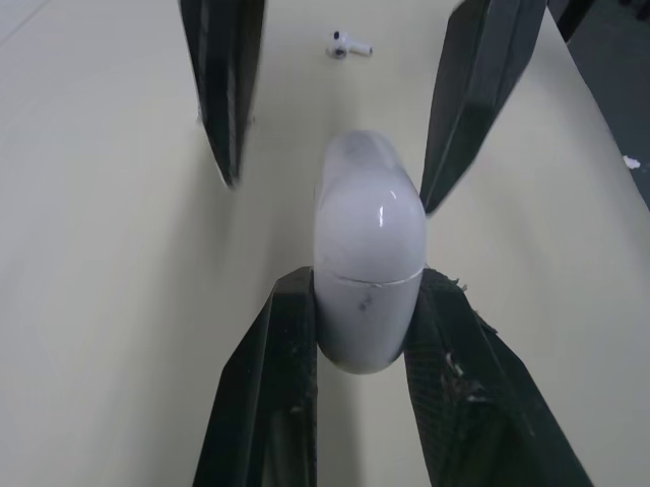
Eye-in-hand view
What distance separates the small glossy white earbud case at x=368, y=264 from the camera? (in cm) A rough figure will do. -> 6 centimeters
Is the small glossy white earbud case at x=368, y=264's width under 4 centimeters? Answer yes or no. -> yes
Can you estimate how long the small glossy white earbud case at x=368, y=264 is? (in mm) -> 51 millimeters
